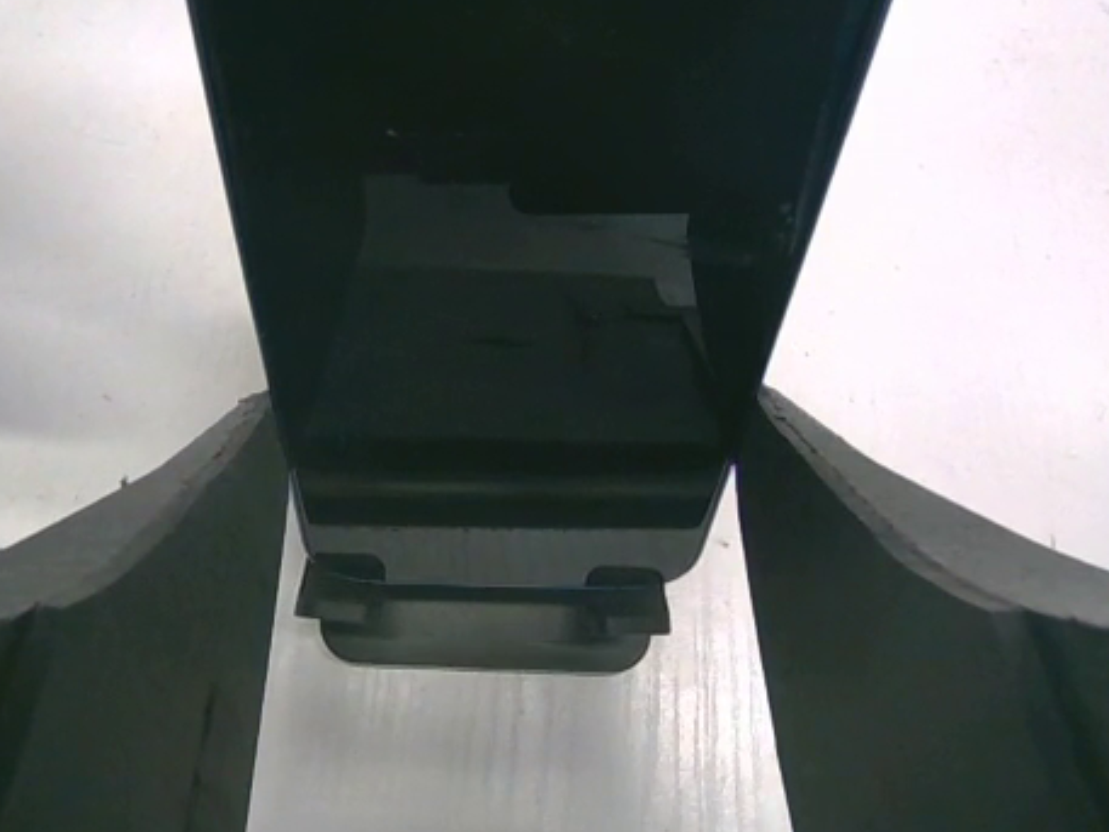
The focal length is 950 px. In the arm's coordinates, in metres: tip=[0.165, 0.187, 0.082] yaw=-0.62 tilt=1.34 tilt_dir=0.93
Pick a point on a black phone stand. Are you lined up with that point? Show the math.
Black phone stand: at (484, 602)
Going straight down, the gripper lands at: (518, 415)
Gap right in the picture ~ -0.004 m
Gap up in the picture ~ -0.022 m
Picture right, in the arm's axes = (cos(yaw), sin(yaw)) = (cos(-0.62), sin(-0.62)) = (0.814, -0.581)
Picture up, in the arm's axes = (-sin(yaw), cos(yaw)) = (0.581, 0.814)
Move = gap right * picture right + gap up * picture up = -0.004 * (0.814, -0.581) + (-0.022) * (0.581, 0.814) = (-0.016, -0.016) m
New position = tip + move = (0.165, 0.187) + (-0.016, -0.016) = (0.149, 0.171) m
Length of the move = sqrt((-0.016)**2 + (-0.016)**2) = 0.023 m
Lined up (within 0.02 m)? 0.023 >= 0.02, so no
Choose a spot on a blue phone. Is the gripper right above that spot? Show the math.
Blue phone: at (525, 73)
Going straight down, the gripper lands at: (518, 415)
Gap right in the picture ~ -0.002 m
Gap up in the picture ~ 0.015 m
Picture right, in the arm's axes = (cos(yaw), sin(yaw)) = (cos(-0.62), sin(-0.62)) = (0.814, -0.581)
Picture up, in the arm's axes = (-sin(yaw), cos(yaw)) = (0.581, 0.814)
Move = gap right * picture right + gap up * picture up = -0.002 * (0.814, -0.581) + 0.015 * (0.581, 0.814) = (0.007, 0.013) m
New position = tip + move = (0.165, 0.187) + (0.007, 0.013) = (0.172, 0.200) m
Length of the move = sqrt(0.007**2 + 0.013**2) = 0.015 m
Lined up (within 0.02 m)? 0.015 < 0.02, so yes
